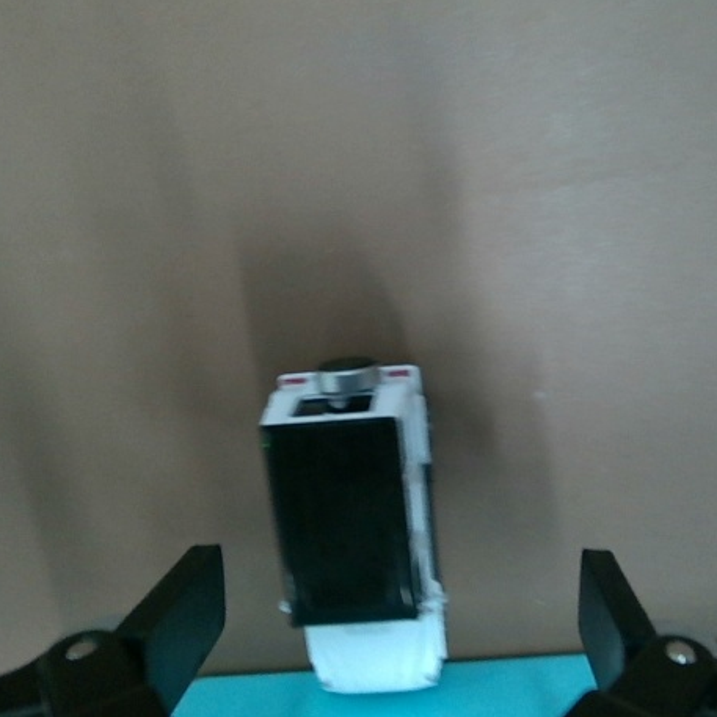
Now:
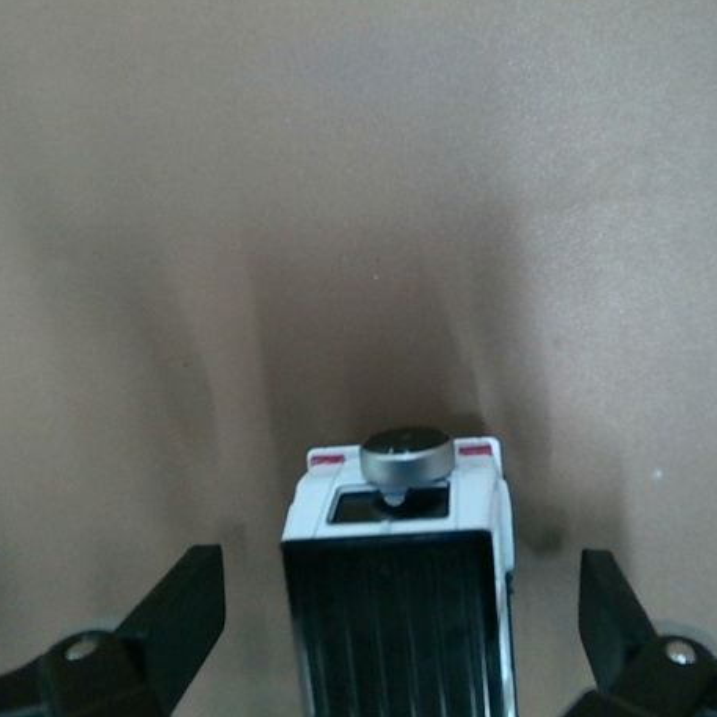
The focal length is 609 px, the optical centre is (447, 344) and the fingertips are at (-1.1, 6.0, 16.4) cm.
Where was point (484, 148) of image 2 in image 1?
[440, 138]
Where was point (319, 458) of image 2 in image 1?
[287, 380]
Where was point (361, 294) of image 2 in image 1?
[329, 257]
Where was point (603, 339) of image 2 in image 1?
[515, 295]
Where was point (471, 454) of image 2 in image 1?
[395, 375]
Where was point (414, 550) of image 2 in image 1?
[349, 431]
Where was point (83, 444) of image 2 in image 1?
[116, 379]
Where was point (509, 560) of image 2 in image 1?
[422, 452]
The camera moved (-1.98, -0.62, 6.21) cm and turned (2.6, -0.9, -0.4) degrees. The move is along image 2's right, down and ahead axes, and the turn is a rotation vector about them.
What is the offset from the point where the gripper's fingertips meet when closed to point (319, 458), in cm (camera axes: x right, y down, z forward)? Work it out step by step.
In image 1: (287, 380)
Lens distortion: small
With the camera's turn undone = (287, 380) rotated by (-2.6, 0.9, 0.4) degrees = (296, 407)
Disparity in y = 407 - 458 = -51 px
Pixels from centre = 407 - 344 = 63 px
Depth = (focal length × move down - pixels from centre × move ahead) / disparity = (609 × (-0.62) - 63 × 6.21) / (-51) = (-377.58 - 391.23) / (-51) = -768.81 / (-51) = 15.1 cm
Right of the camera = (x - centre x) × depth / focal length = (319 - 447) × 15.1 / 609 = -3.2 cm
Down from the camera = (y - centre y) × depth / focal length = (458 - 344) × 15.1 / 609 = 2.8 cm
From the fingertips = (right, down, depth) - fingertips = (-3.2, 2.8, 15.1) - (-1.1, 6.0, 16.4) = (-2.1, -3.2, -1.3) cm
Between the fingers? no
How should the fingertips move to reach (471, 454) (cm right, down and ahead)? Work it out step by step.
In image 1: (395, 375)
Lens distortion: small
With the camera's turn undone = (395, 375) rotated by (-2.6, 0.9, 0.4) degrees = (404, 402)
Disparity in x = 404 - 471 = -67 px
Pixels from centre = 404 - 447 = -43 px
Depth = (focal length × move right - pixels from centre × move ahead) / disparity = (609 × (-1.98) - (-43) × 6.21) / (-67) = (-1205.82 - (-267.03)) / (-67) = -938.79 / (-67) = 14.0 cm
Right of the camera = (x - centre x) × depth / focal length = (471 - 447) × 14.0 / 609 = 0.6 cm
Down from the camera = (y - centre y) × depth / focal length = (454 - 344) × 14.0 / 609 = 2.5 cm
From the fingertips = (right, down, depth) - fingertips = (0.6, 2.5, 14.0) - (-1.1, 6.0, 16.4) = (1.7, -3.5, -2.4) cm
Between the fingers? no
